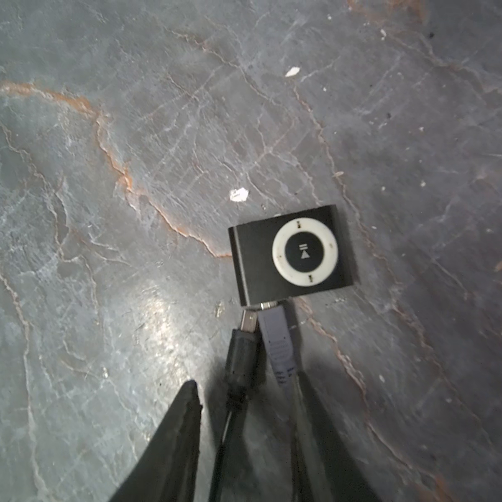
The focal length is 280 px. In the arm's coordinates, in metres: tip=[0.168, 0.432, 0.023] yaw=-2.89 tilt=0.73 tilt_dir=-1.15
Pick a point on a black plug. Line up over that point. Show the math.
Black plug: at (241, 344)
Where the gripper would land: (243, 398)
Error right in the image ≈ 0.000 m
Error up in the image ≈ 0.017 m
Image right, in the arm's axes = (cos(yaw), sin(yaw)) = (cos(-2.89), sin(-2.89)) = (-0.969, -0.249)
Image up, in the arm's axes = (-sin(yaw), cos(yaw)) = (0.249, -0.969)
Move = error right × image right + error up × image up = 0.000 × (-0.969, -0.249) + 0.017 × (0.249, -0.969) = (0.004, -0.016) m
Goal = tip + move = (0.168, 0.432) + (0.004, -0.016) = (0.172, 0.416) m
Distance to move = √(0.004² + (-0.016)²) = 0.016 m
Lined up to begin with (within 0.02 m)? 0.016 < 0.02, so yes
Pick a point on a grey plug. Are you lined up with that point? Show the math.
Grey plug: at (279, 344)
Where the gripper would land: (243, 398)
Error right in the image ≈ 0.014 m
Error up in the image ≈ 0.017 m
Image right, in the arm's axes = (cos(yaw), sin(yaw)) = (cos(-2.89), sin(-2.89)) = (-0.969, -0.249)
Image up, in the arm's axes = (-sin(yaw), cos(yaw)) = (0.249, -0.969)
Move = error right × image right + error up × image up = 0.014 × (-0.969, -0.249) + 0.017 × (0.249, -0.969) = (-0.009, -0.020) m
Goal = tip + move = (0.168, 0.432) + (-0.009, -0.020) = (0.159, 0.412) m
Distance to move = √((-0.009)² + (-0.020)²) = 0.022 m
Lined up (within 0.02 m)? 0.022 ≥ 0.02, so no
